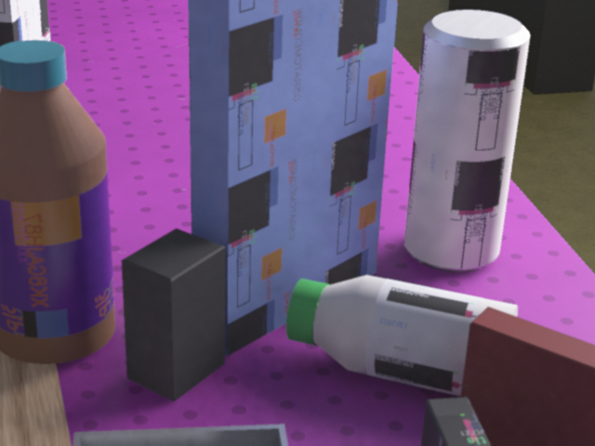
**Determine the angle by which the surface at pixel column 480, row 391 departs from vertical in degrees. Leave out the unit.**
0

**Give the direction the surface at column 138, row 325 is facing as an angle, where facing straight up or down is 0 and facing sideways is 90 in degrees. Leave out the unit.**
90

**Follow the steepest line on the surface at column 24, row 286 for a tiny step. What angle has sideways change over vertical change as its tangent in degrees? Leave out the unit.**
0

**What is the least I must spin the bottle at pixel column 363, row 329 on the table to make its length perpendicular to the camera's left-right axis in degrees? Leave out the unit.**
73

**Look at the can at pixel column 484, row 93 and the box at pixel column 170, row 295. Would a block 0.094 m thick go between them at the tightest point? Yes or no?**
yes

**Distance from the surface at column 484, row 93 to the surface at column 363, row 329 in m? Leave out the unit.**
0.142

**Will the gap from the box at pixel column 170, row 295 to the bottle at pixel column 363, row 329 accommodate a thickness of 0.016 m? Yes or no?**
yes

